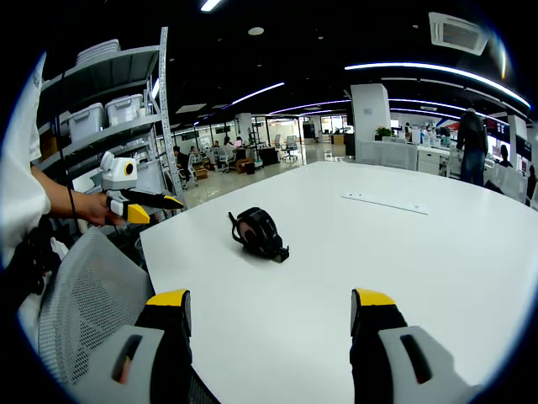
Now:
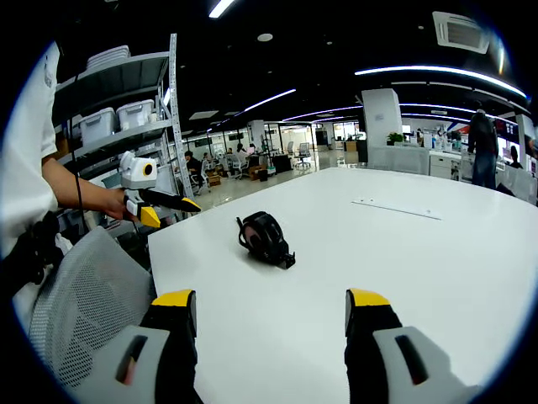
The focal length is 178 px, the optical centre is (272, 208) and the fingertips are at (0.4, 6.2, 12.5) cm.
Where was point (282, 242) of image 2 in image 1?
[276, 237]
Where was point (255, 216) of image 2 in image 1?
[250, 212]
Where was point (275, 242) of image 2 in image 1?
[270, 237]
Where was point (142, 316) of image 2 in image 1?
[138, 315]
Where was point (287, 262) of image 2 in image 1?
[282, 256]
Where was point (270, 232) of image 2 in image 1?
[265, 228]
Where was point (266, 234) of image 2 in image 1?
[261, 230]
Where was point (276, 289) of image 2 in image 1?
[272, 284]
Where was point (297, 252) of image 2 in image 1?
[290, 245]
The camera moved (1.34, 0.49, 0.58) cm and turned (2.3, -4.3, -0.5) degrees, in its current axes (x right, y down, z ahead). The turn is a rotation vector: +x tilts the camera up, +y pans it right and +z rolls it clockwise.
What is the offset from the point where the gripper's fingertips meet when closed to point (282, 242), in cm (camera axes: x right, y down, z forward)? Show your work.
Match in image 1: (276, 237)
Lens distortion: small
Without the rotation = (276, 237) rotated by (-2.3, 4.3, 0.5) degrees = (289, 245)
Parallax in x = 289 − 282 = 7 px, too small to triangulate
Estimated depth ≈ 30.9 cm
Right of the camera ≈ 1.9 cm
Down from the camera ≈ 6.1 cm
Offset = (right, down, depth) − fingertips = (1.9, 6.1, 30.9) − (0.4, 6.2, 12.5) = (1.5, -0.1, 18.4) cm
Is that point where the fingertips would close? no
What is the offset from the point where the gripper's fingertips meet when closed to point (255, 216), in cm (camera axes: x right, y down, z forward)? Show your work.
Match in image 1: (250, 212)
Lens distortion: small
Without the rotation = (250, 212) rotated by (-2.3, 4.3, 0.5) degrees = (263, 219)
Parallax in x = 263 − 255 = 8 px, too small to triangulate
Estimated depth ≈ 31.7 cm
Right of the camera ≈ -2.9 cm
Down from the camera ≈ 1.6 cm
Offset = (right, down, depth) − fingertips = (-2.9, 1.6, 31.7) − (0.4, 6.2, 12.5) = (-3.3, -4.6, 19.2) cm
Is that point where the fingertips would close? no
